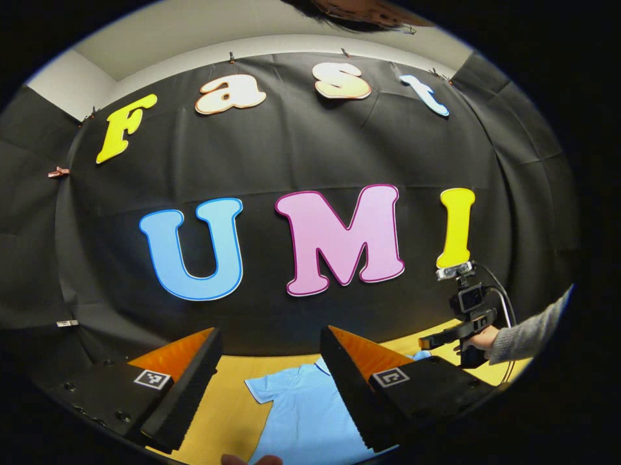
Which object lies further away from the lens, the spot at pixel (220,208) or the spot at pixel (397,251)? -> spot at pixel (397,251)
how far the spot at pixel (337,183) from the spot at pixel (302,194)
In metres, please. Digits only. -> 0.107
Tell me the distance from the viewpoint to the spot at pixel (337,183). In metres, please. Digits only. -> 0.552
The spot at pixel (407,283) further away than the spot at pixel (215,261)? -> yep
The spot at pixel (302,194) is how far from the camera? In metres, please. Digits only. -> 0.537
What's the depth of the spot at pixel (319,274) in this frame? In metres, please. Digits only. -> 0.569
